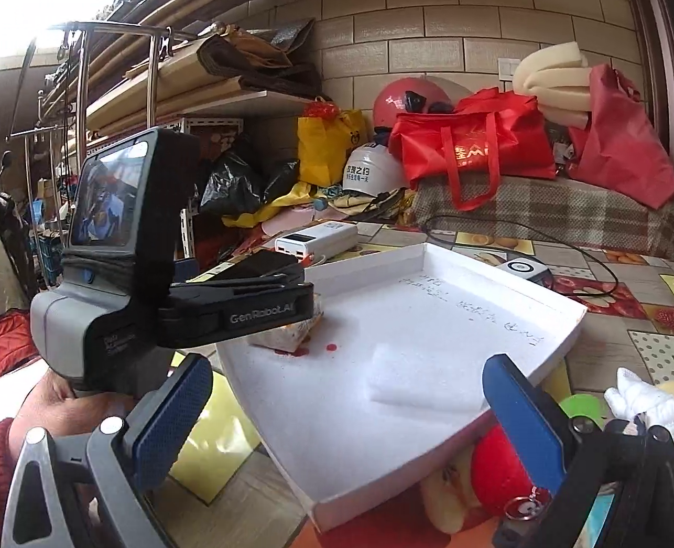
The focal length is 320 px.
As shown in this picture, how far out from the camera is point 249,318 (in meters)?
0.147

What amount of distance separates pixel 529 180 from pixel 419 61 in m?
0.614

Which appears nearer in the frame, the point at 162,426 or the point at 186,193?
the point at 162,426

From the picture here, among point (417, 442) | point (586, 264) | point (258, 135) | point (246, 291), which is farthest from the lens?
point (258, 135)

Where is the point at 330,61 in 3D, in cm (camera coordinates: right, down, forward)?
(-2.9, -81.2, 104.8)

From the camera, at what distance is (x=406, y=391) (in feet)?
0.714

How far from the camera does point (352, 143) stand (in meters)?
0.943

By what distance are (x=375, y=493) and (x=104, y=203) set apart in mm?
189

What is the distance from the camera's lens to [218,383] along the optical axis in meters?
0.245

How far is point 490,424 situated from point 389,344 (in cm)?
12.8

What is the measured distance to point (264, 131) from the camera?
1.232 metres

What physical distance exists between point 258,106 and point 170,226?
958 mm

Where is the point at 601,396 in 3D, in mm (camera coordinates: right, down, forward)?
(220, 106, 189)

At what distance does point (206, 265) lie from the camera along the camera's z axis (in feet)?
3.736

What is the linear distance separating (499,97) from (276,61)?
72.6cm

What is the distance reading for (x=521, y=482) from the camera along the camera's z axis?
4.40 inches

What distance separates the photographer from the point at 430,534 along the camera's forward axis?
12.5cm

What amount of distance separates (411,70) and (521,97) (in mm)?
483

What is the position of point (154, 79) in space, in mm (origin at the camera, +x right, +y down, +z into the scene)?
(-516, -532, 674)

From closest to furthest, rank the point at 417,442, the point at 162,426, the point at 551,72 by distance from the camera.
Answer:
the point at 162,426 < the point at 417,442 < the point at 551,72

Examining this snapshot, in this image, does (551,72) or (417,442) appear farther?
(551,72)

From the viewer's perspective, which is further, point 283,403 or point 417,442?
point 283,403

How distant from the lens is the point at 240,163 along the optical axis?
1.009 m
